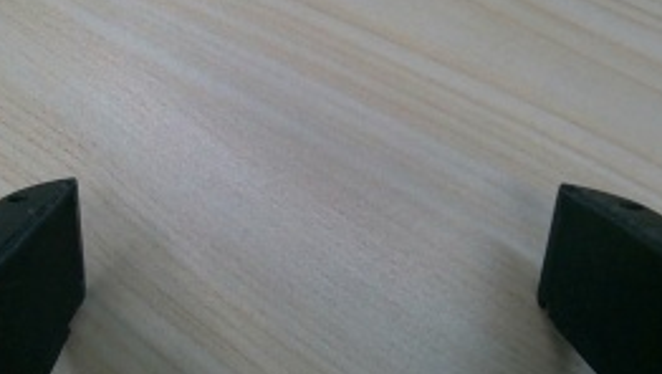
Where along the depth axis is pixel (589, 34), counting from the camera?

0.141 m

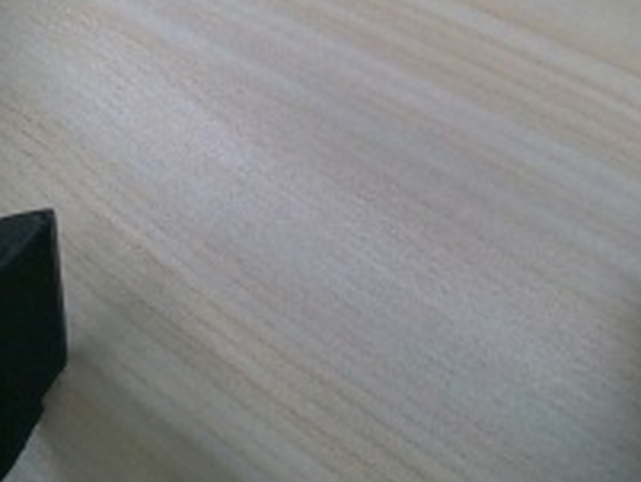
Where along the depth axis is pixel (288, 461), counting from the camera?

0.097 m

